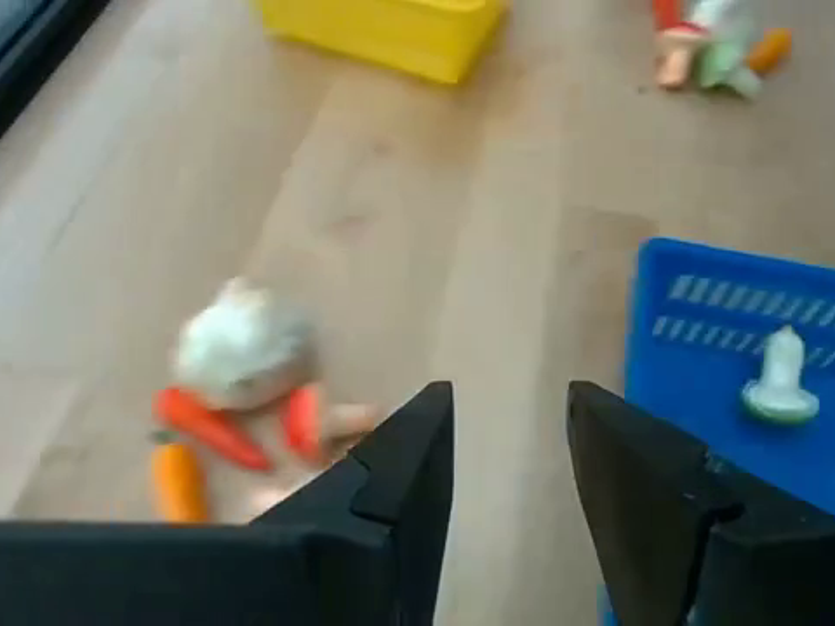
Test item: indicate whether the orange carrot @ column 176, row 475 is located left or right of the gripper. Left.
If the hand keeps moving straight where it points, how far until the fingertips are level with the orange carrot @ column 176, row 475? About 3.0 inches.
The orange carrot @ column 176, row 475: how far above or below the gripper axis, as the wrist camera sees it? Down 2.7 inches.
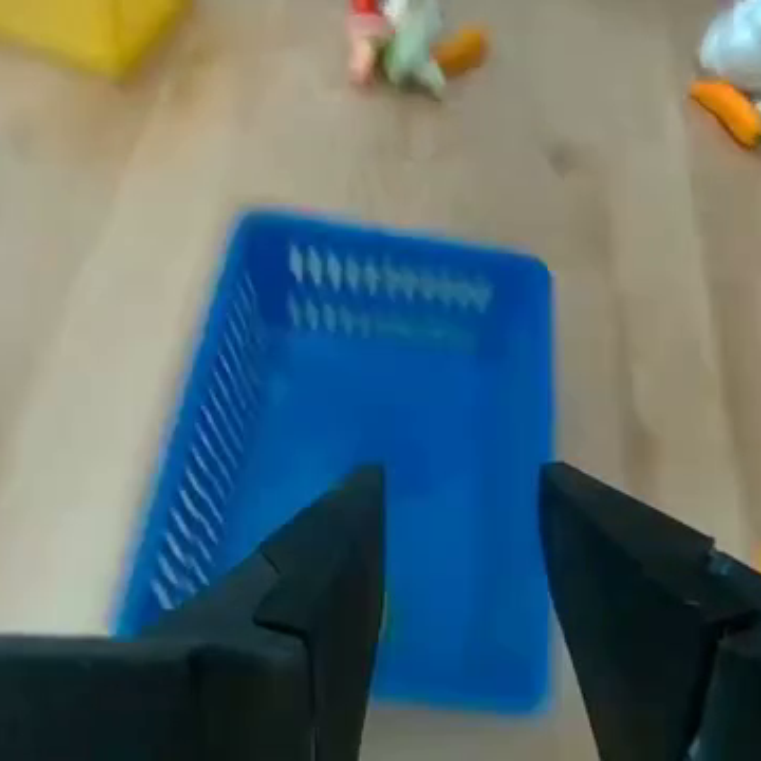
Test item: indicate whether the blue basket @ column 375, row 358 is located left or right of the gripper. Left.
If the hand keeps moving straight where it points, how far until the fingertips are level with the blue basket @ column 375, row 358? About 6.8 inches.
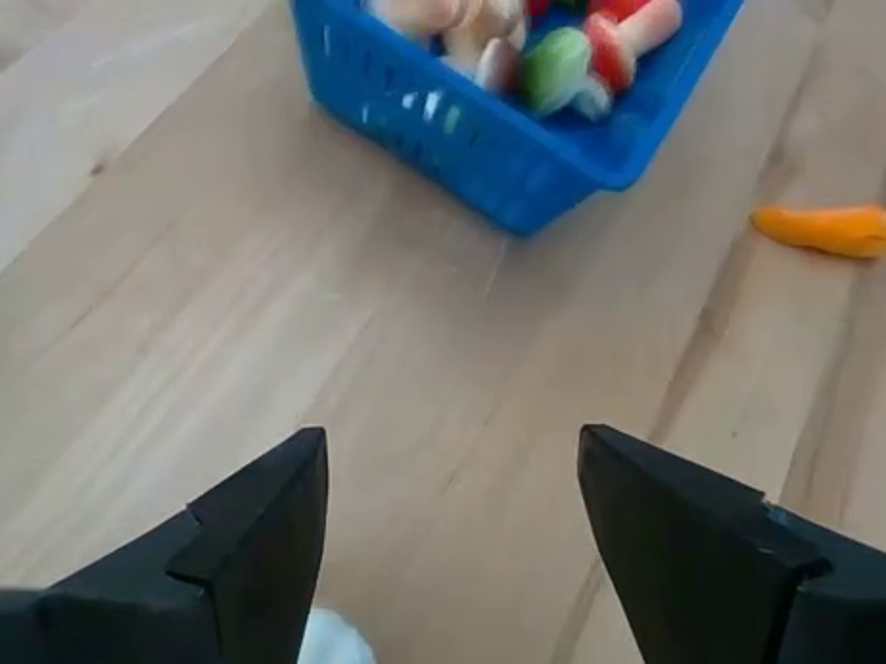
Test item: indicate whether the blue basket @ column 522, row 166 is located left or right of the gripper. Right.
If the hand keeps moving straight where it points, how far until the fingertips are level with the blue basket @ column 522, row 166? About 3.1 inches.
